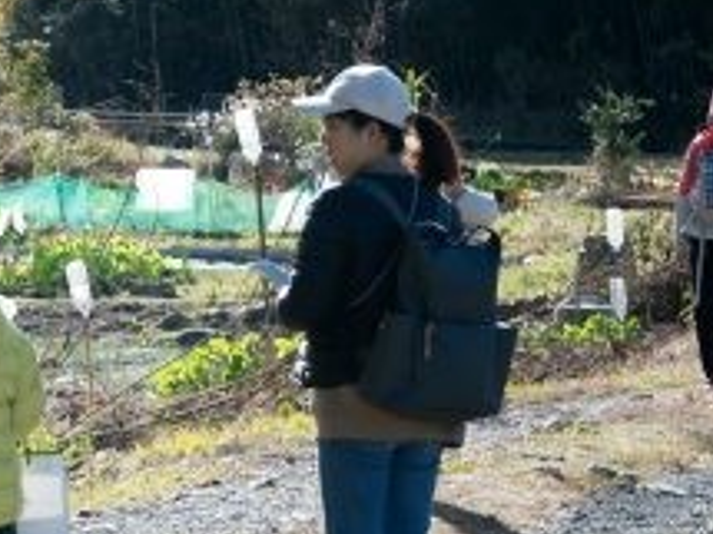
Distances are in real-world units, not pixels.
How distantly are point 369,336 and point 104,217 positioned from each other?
27023mm

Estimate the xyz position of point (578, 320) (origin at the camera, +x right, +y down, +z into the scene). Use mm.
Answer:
(1623, 388, 21315)

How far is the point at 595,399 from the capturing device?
47.3ft

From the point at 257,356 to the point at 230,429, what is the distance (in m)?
3.57

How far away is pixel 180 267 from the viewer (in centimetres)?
2829

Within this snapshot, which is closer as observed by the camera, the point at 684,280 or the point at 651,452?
the point at 651,452

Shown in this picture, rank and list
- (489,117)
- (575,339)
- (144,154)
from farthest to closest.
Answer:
1. (489,117)
2. (144,154)
3. (575,339)

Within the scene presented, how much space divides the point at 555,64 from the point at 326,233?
165 feet

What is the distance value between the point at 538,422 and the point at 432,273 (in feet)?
22.9

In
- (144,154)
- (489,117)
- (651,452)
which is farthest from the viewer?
(489,117)

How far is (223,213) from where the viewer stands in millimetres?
33487

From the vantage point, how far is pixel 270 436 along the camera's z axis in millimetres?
13385

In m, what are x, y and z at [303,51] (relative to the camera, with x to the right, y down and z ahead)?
(-0.96, -3.94, 53.56)

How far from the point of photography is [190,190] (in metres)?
32.2

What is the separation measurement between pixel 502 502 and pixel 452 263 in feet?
13.0

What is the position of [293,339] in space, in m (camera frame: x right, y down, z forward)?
(-0.42, 0.48, 19.44)

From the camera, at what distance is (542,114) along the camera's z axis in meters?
54.9

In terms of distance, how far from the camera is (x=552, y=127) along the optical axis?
53949 mm

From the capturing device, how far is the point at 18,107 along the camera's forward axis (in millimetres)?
40281

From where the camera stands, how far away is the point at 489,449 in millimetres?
12238

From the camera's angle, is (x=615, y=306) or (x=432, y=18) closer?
(x=615, y=306)

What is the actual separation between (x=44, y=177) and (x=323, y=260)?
3092 centimetres

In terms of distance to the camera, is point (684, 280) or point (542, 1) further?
point (542, 1)
